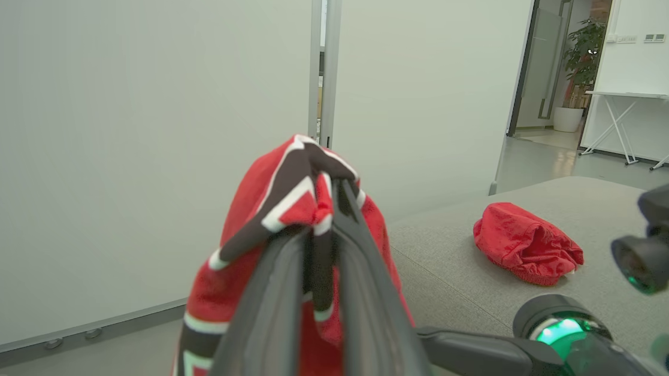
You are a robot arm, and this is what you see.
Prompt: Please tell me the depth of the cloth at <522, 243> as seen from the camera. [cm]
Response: About 45.8 cm.

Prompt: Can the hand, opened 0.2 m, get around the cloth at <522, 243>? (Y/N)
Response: Y

